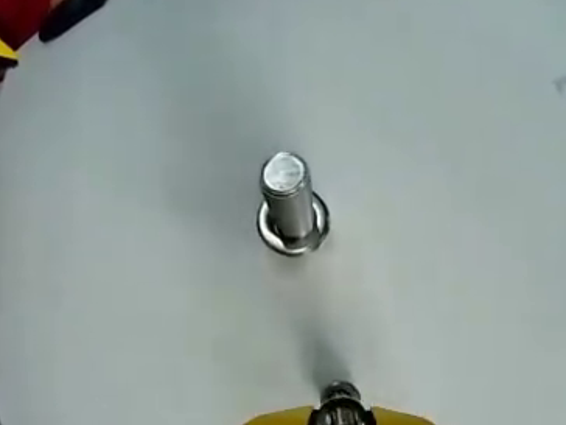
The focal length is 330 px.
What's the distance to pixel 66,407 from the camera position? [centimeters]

Around 16.0 centimeters

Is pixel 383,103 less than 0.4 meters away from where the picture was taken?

Yep

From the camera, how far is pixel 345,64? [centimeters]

Around 22.5 centimeters

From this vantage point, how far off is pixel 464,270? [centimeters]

Around 16.2 centimeters

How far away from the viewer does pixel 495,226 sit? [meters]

Around 0.169 meters

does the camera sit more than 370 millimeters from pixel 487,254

Nope

